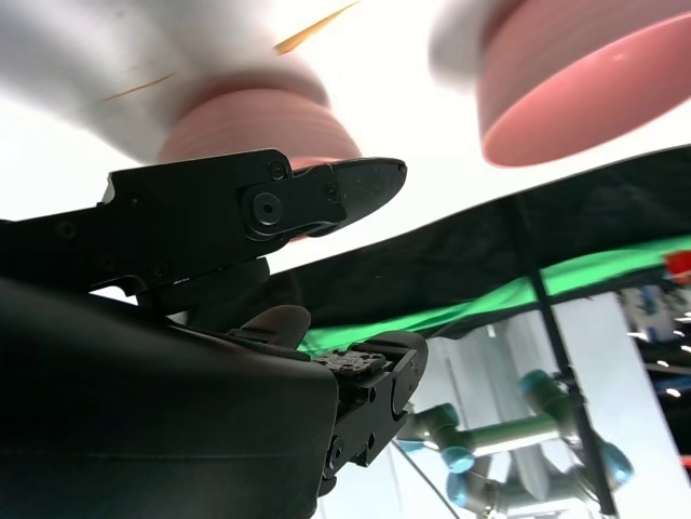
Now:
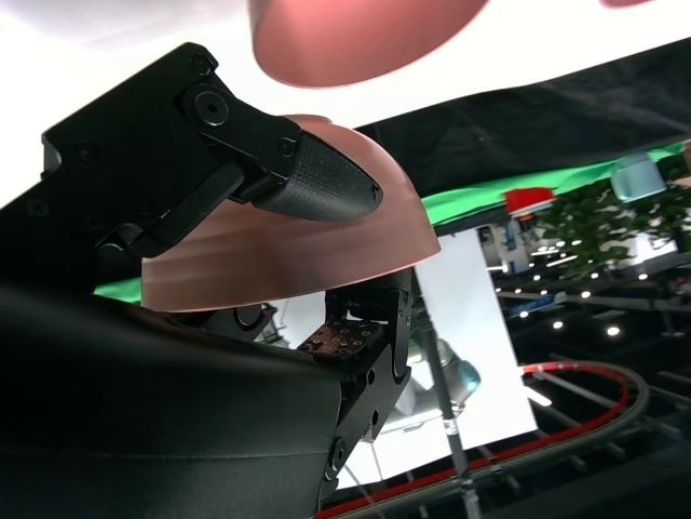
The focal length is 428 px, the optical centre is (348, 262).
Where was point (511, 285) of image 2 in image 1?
[653, 356]
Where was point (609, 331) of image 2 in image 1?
out of view
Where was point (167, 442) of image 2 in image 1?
on the gripper
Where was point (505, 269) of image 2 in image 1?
[644, 336]
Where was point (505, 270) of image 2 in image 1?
[644, 338]
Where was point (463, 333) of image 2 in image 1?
[604, 409]
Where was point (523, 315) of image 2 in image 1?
[670, 392]
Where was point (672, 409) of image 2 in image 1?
out of view
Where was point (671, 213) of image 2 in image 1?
out of view
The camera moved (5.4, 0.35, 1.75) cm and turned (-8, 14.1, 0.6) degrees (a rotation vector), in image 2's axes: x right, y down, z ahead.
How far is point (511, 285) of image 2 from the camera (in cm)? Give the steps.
In image 1: (653, 356)
Lens distortion: small
With the camera's turn undone = (653, 356) rotated by (8, -14.1, -0.6) degrees = (512, 285)
Shift in x = 512 - 511 = 1 px, too small to triangulate
Estimated depth: about 487.9 cm
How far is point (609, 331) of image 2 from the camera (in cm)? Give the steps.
In image 1: out of view, so can't triangulate
Estimated depth: about 460.7 cm
